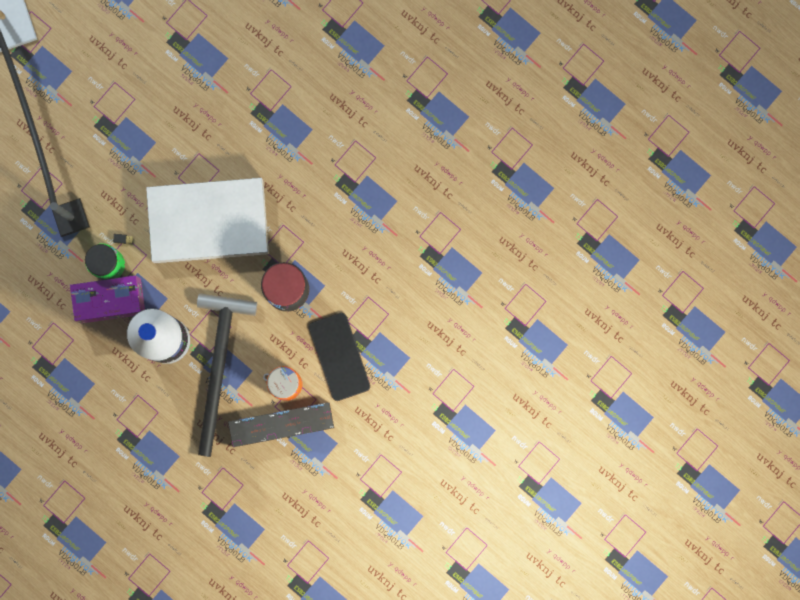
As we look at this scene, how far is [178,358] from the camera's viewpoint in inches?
157.41

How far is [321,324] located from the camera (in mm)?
4027

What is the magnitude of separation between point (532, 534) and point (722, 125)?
848mm

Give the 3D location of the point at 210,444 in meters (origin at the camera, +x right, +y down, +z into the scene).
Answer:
(-0.352, 0.268, 3.999)

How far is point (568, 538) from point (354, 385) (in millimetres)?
490

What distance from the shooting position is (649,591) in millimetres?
4000

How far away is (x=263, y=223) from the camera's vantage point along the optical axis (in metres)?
4.003

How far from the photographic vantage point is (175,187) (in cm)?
400.8

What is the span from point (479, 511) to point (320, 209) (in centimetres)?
63.9

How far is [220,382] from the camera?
4.008 meters

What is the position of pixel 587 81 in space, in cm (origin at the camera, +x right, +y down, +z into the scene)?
(35.4, -41.3, 406.4)

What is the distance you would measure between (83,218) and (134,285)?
0.588 feet

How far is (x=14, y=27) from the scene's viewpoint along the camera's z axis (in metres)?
4.059

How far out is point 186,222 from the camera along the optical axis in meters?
4.004
